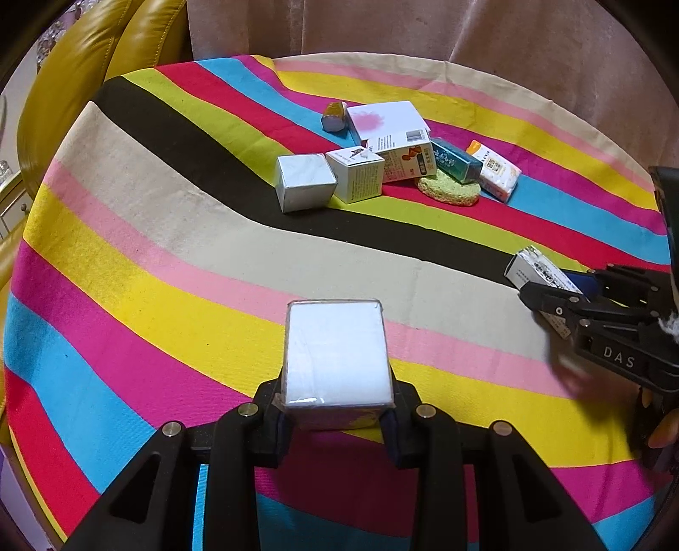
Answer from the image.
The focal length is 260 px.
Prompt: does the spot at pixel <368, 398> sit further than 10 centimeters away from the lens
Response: nope

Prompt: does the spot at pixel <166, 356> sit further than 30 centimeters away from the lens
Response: nope

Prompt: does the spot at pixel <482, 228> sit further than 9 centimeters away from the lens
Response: yep

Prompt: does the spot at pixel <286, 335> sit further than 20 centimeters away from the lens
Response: nope

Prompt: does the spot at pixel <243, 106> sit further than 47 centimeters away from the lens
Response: nope

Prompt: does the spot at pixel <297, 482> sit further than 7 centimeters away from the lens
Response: yep

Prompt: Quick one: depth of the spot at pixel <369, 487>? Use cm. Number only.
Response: 9.1

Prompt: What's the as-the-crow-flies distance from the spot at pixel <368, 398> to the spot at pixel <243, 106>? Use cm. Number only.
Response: 29.5

